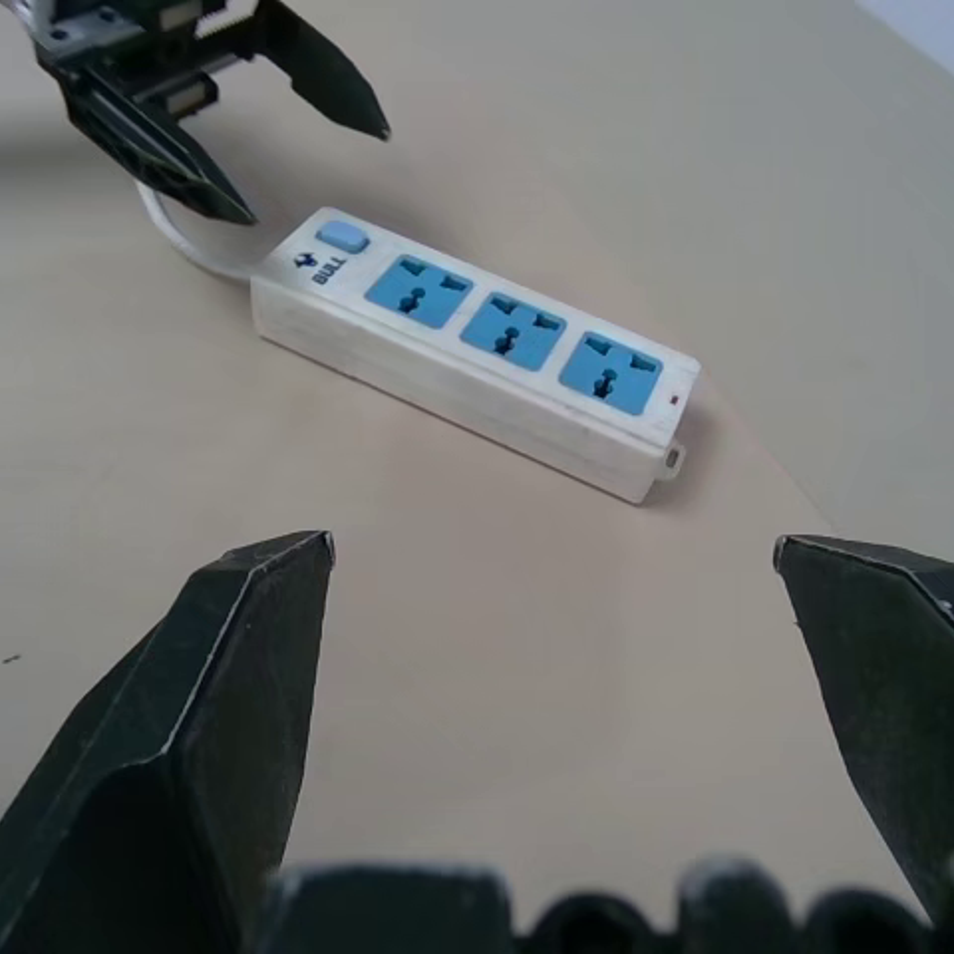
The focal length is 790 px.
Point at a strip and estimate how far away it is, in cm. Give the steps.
Location: (476, 346)
Edges: (269, 256), (678, 437)
Size in pixels = √((678 − 269)² + (437 − 256)²) = 447 px
Actual size ≈ 18.0 cm
Distance from the camera = focal length × actual size ÷ size in pixels = 790 × 18.0 ÷ 447 = 31.8 cm
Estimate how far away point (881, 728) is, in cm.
8.0
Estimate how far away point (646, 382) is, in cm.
31.8
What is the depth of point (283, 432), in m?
0.306
